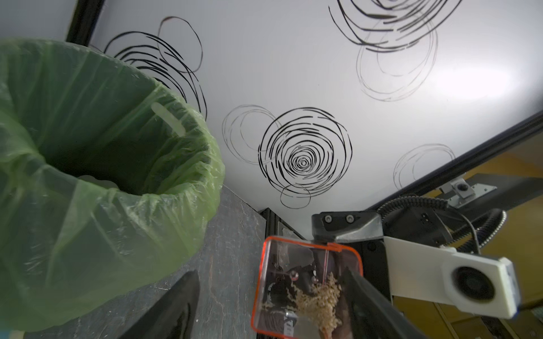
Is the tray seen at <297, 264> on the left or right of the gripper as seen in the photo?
Right
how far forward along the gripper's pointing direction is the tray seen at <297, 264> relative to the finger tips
About 1.5 centimetres
